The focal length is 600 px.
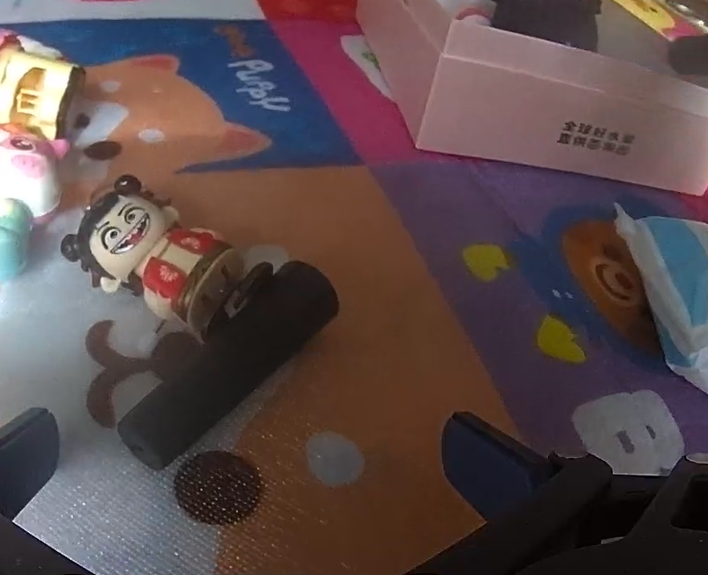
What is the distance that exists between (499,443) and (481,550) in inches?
1.74

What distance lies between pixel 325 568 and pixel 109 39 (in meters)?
0.326

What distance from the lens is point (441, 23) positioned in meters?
0.254

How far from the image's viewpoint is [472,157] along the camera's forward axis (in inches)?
11.62

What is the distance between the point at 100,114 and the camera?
0.263m

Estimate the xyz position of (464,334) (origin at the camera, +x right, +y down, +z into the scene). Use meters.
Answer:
(0.039, 0.016, 0.206)

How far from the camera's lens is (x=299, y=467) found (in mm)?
157

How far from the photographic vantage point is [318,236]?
0.228m

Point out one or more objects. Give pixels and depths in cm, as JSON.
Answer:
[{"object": "pink box", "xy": [568, 127], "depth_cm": 28.7}, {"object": "black cylinder", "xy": [231, 372], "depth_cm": 15.9}]

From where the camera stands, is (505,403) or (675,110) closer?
(505,403)

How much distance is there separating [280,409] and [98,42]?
274 mm

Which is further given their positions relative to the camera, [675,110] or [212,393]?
[675,110]

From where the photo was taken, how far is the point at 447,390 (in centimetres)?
18.7

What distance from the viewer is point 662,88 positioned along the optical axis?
0.278 m

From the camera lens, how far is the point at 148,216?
17.3 centimetres

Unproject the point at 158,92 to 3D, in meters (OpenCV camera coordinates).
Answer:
(-0.099, -0.102, 0.289)

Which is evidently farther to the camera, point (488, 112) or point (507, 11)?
point (507, 11)

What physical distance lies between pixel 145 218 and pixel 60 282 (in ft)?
0.137
